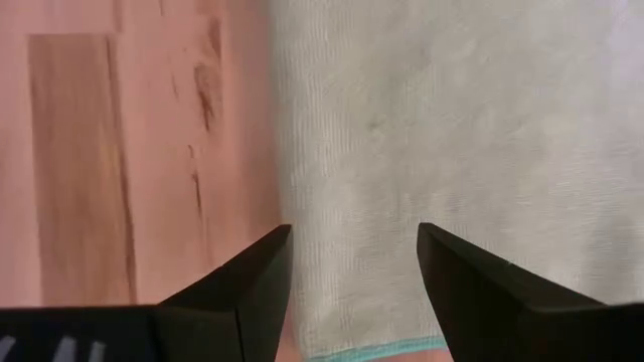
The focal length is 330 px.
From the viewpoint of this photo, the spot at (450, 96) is 6.0 inches away.
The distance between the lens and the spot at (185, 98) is 5.9 inches.
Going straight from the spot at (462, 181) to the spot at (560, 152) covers 2.0 inches.
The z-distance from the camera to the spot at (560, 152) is 6.1 inches.
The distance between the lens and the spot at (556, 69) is 6.1 inches.
